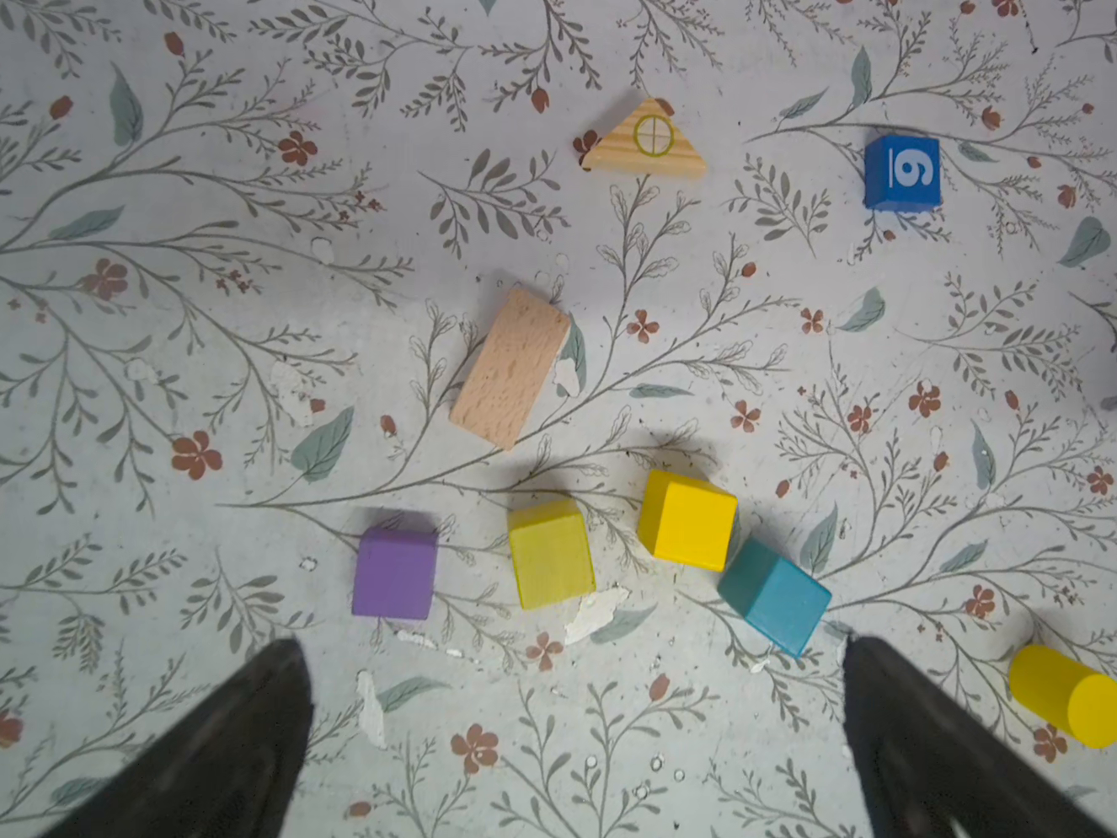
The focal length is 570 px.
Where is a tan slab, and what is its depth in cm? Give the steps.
Location: (526, 340)
Edge pixels: (479, 353), (543, 384)
Apparent span = sqrt((543 - 479)^2 + (384 - 353)^2) = 71 px
Actual span ≈ 2.9 cm
Depth = focal length * actual span / apparent span = 570 * 2.9 / 71 = 23.3 cm
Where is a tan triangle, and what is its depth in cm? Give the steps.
Location: (660, 153)
Edge pixels: (643, 173), (650, 99)
Apparent span = sqrt((650 - 643)^2 + (173 - 99)^2) = 74 px
Actual span ≈ 3.1 cm
Depth = focal length * actual span / apparent span = 570 * 3.1 / 74 = 23.9 cm
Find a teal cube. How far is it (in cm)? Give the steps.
Location: (767, 589)
Edge pixels: (753, 626), (795, 565)
Apparent span = sqrt((795 - 753)^2 + (626 - 565)^2) = 74 px
Actual span ≈ 2.9 cm
Depth = focal length * actual span / apparent span = 570 * 2.9 / 74 = 22.3 cm
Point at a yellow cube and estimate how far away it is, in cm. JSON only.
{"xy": [689, 512], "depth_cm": 23.2}
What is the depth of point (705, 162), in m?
0.256
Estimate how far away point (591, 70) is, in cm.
26.6
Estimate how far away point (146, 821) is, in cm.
6.0
